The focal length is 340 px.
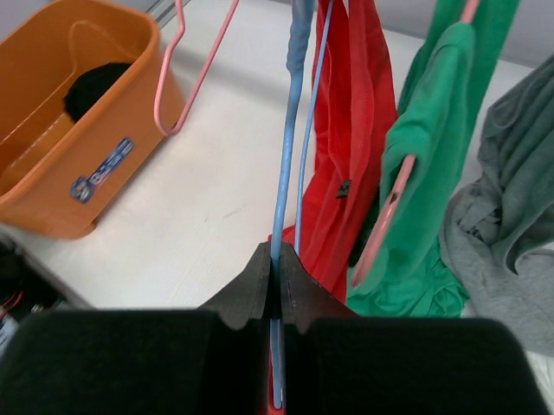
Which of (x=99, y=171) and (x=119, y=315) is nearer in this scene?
(x=119, y=315)

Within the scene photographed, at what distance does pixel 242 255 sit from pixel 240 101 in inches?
12.03

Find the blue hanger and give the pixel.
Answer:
[289, 130]

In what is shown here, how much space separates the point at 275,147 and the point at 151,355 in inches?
22.14

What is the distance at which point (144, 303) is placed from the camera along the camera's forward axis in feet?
1.631

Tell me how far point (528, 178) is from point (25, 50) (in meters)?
0.768

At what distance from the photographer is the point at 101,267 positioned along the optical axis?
0.534 meters

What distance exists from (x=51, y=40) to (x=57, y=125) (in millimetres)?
153

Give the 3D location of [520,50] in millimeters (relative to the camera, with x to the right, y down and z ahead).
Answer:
(420, -279, 578)

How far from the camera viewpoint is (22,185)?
1.345 feet

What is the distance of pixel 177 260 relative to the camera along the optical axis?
518mm

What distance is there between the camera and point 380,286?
41.7 cm

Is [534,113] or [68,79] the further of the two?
[68,79]

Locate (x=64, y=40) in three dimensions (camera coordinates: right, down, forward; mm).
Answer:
(-394, -318, 617)

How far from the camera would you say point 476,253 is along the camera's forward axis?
39.7 centimetres

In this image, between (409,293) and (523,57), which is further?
(523,57)

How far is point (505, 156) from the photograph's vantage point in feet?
1.301

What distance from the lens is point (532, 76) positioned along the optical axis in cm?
34.8
